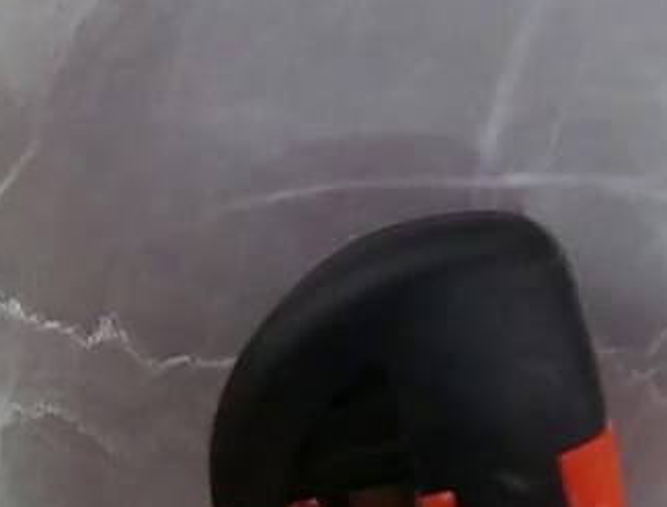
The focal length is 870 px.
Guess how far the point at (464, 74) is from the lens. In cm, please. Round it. roughly 8 centimetres
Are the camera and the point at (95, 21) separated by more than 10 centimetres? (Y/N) N
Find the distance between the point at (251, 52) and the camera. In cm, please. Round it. roughly 8 centimetres
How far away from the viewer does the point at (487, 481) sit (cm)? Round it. roughly 7 centimetres
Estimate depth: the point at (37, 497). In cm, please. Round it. roughly 10 centimetres
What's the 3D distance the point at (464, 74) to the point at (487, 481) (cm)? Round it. roughly 4 centimetres
